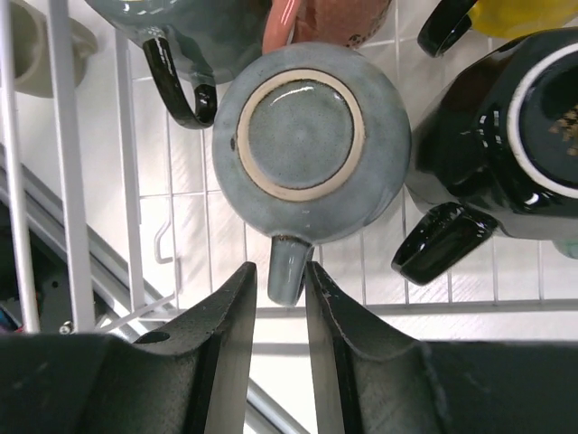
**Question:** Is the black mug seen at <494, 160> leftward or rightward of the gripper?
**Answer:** right

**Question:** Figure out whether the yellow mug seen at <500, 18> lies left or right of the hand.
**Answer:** right

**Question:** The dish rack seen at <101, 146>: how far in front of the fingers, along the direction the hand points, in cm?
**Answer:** 16.7 centimeters

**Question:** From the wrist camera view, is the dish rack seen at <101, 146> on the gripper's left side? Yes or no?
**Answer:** yes

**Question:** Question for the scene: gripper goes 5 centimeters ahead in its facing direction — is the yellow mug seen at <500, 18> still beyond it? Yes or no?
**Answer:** yes

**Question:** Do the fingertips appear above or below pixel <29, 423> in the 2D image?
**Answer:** above

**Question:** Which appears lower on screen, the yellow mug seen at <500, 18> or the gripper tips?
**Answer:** the gripper tips

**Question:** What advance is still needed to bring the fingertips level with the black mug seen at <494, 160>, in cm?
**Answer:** 0.5 centimeters

